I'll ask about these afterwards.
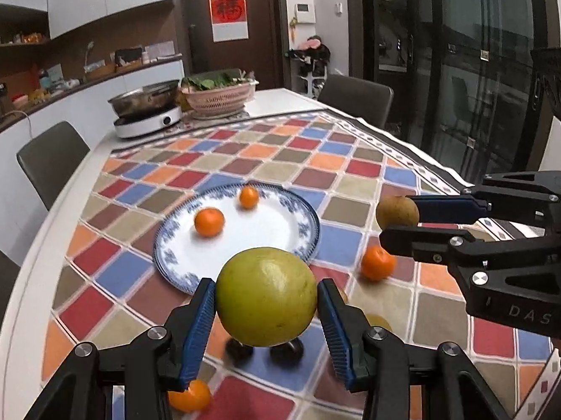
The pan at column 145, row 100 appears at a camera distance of 0.681 m.
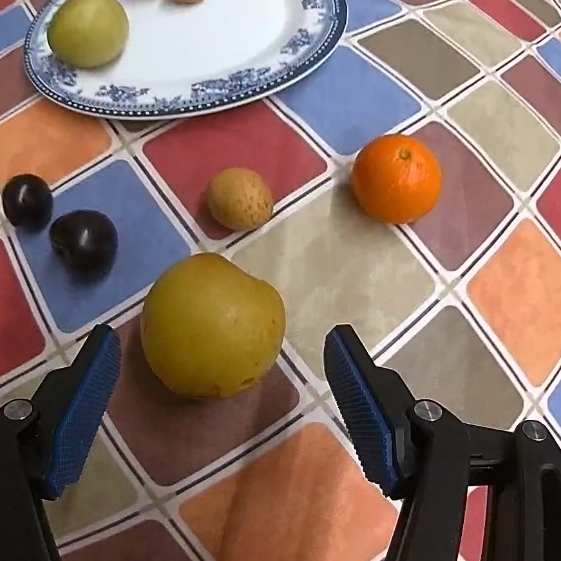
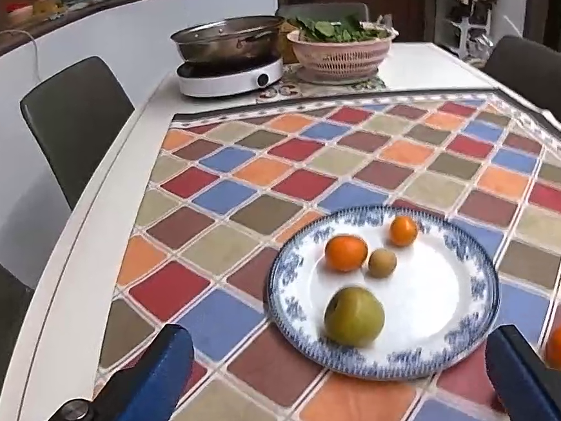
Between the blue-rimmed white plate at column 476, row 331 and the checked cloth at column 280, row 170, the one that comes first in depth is the blue-rimmed white plate.
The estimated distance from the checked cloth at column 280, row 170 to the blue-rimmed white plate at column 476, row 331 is 0.355 m.
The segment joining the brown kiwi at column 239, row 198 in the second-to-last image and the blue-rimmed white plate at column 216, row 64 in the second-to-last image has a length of 0.100 m.
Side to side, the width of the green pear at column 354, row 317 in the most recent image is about 0.047 m.
